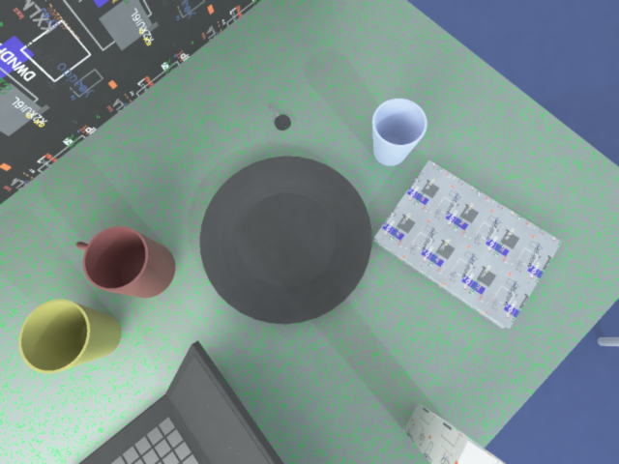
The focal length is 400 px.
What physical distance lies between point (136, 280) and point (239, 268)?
0.466ft

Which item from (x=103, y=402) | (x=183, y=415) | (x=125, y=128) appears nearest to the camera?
(x=183, y=415)

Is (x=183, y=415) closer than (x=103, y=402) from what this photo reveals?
Yes

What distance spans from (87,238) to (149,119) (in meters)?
0.216

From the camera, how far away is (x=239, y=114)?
2.147 feet

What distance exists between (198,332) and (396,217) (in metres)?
0.328

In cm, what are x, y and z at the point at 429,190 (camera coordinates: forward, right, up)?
(58.5, 17.7, 6.0)

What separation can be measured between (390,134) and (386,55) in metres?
0.152

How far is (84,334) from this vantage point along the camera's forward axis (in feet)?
1.871

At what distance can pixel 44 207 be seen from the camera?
24.69 inches

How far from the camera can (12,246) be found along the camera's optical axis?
24.13 inches

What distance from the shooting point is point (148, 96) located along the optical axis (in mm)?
670

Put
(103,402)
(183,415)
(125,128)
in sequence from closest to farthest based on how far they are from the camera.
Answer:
(183,415)
(103,402)
(125,128)

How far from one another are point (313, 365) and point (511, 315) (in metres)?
0.276

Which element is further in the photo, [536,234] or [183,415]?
[536,234]

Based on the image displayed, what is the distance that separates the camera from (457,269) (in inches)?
21.83

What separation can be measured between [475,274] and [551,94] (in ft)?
4.774

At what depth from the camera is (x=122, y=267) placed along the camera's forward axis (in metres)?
0.593

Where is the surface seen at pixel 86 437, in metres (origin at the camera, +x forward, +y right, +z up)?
(0.539, -0.302, -0.279)

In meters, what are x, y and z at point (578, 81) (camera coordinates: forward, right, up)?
(1.635, 1.107, 0.618)

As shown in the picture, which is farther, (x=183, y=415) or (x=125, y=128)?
(x=125, y=128)

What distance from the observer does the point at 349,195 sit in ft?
1.942

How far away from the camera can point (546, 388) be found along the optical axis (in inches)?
53.10
